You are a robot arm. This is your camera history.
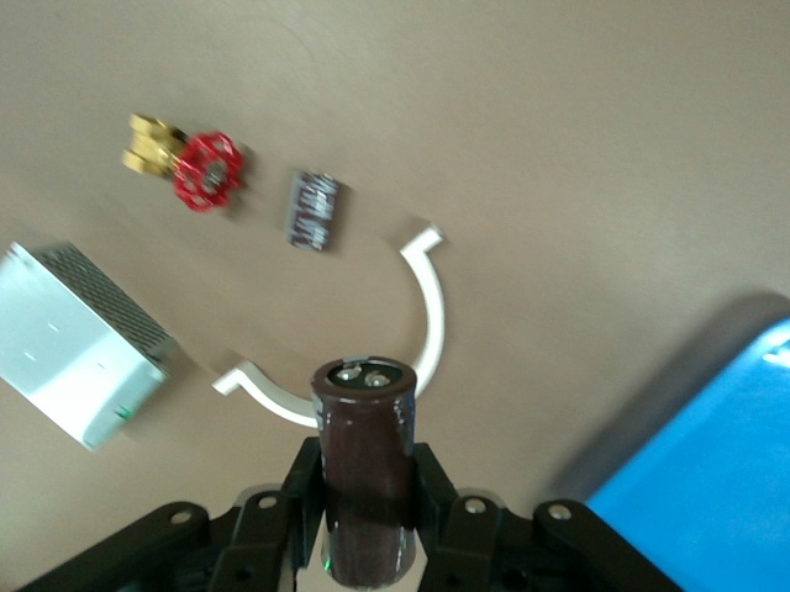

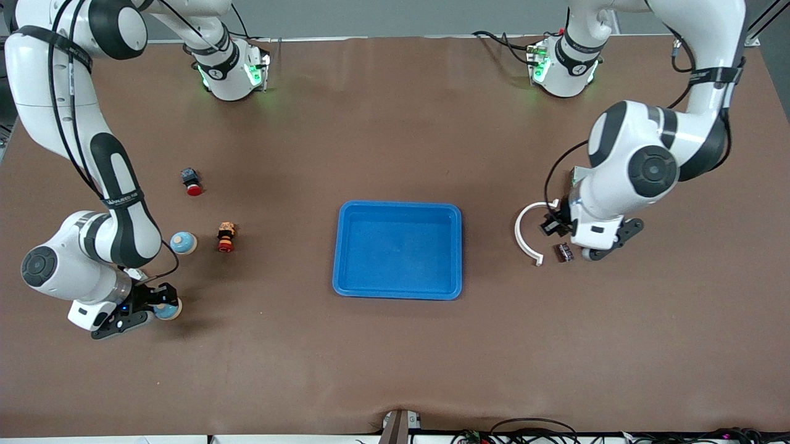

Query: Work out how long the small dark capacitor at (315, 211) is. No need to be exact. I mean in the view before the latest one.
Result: It comes to about 5 centimeters.
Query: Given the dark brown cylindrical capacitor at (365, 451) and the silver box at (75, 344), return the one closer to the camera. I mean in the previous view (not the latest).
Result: The dark brown cylindrical capacitor is nearer the lens.
